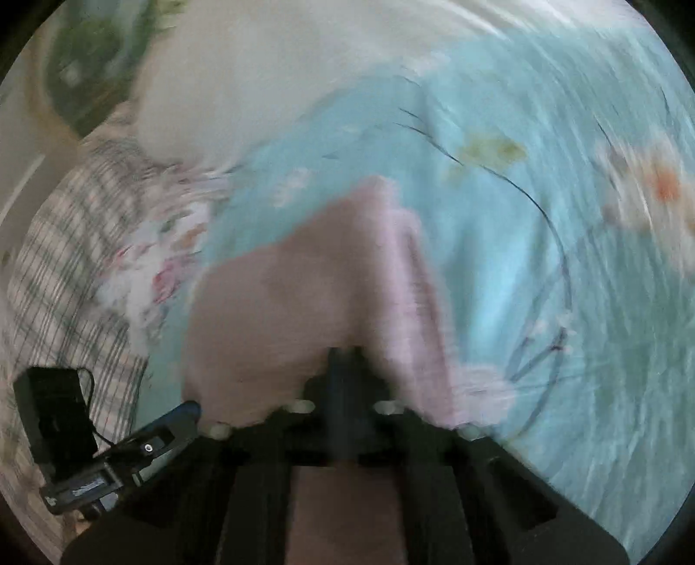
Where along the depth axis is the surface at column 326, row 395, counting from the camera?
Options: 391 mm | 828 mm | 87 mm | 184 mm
87 mm
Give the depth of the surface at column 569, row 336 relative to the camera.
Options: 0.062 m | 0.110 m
0.110 m
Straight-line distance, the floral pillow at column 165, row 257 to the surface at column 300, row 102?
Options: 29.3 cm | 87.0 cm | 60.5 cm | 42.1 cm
42.1 cm
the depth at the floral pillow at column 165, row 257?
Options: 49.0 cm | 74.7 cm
49.0 cm
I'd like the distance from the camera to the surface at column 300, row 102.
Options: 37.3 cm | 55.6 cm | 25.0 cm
37.3 cm
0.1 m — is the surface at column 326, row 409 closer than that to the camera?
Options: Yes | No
Yes
